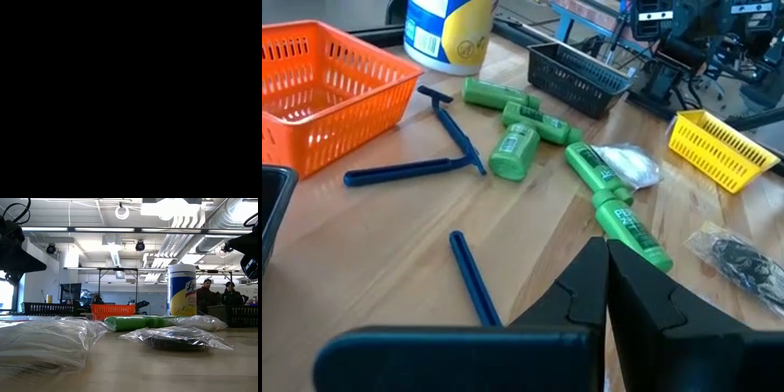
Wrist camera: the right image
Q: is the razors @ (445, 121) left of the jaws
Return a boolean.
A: True
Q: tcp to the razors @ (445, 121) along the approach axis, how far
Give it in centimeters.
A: 28.7 cm from the fingertips.
